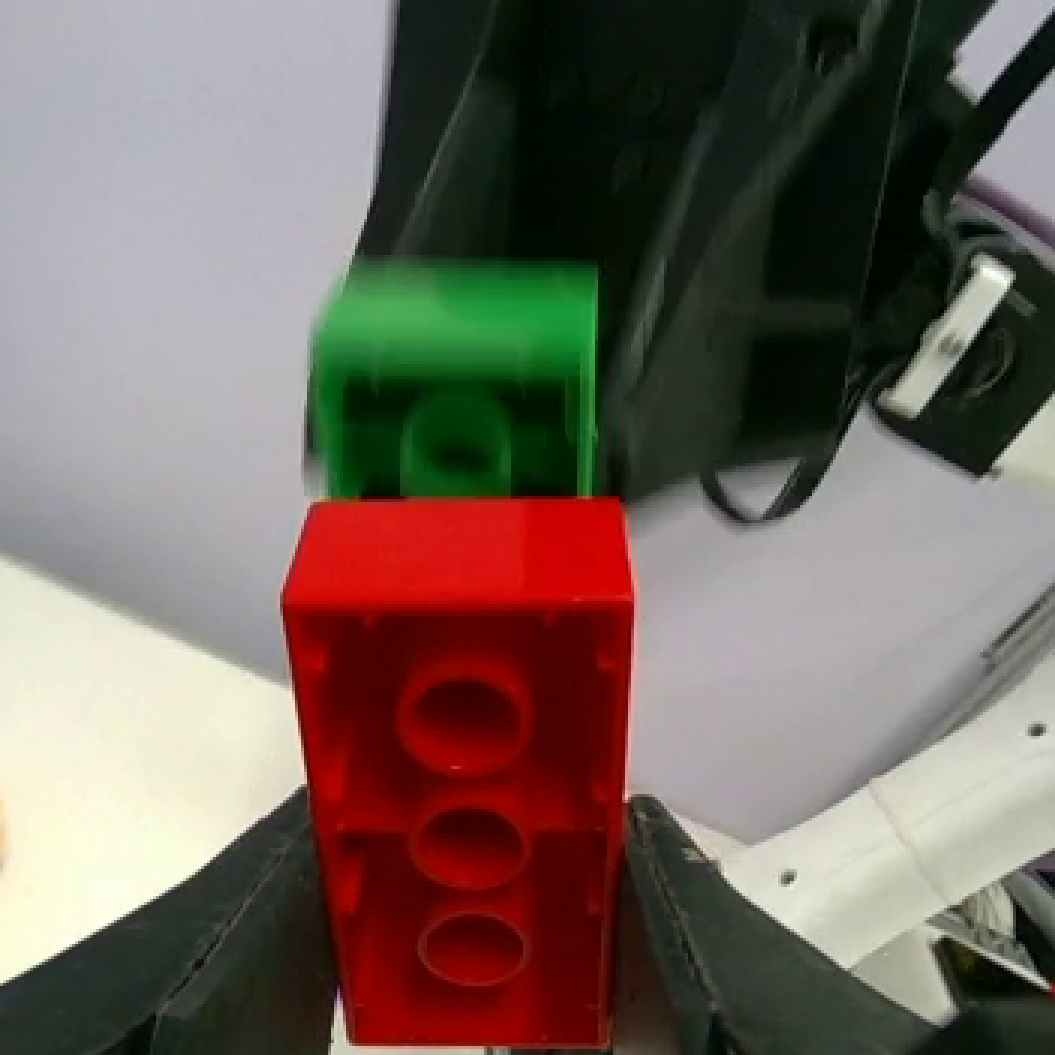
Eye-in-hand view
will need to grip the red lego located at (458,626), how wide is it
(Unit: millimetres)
29
